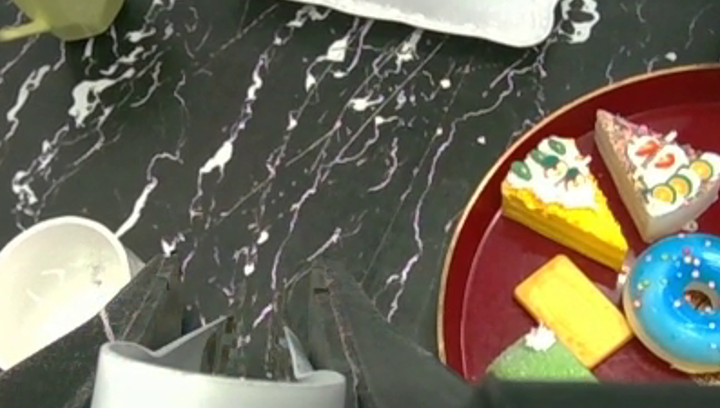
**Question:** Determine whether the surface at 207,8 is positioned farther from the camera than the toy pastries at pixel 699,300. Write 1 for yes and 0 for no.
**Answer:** 1

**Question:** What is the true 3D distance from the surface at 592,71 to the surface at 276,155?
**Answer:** 8.1 inches

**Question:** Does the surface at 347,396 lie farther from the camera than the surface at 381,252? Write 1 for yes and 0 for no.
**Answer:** 0

